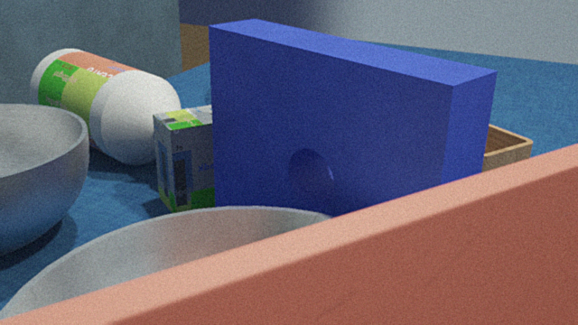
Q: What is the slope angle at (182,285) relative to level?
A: roughly 0°
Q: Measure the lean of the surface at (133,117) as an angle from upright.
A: roughly 26°
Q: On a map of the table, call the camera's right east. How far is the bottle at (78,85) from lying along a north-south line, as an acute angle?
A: roughly 46°
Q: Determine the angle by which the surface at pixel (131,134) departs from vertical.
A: roughly 1°
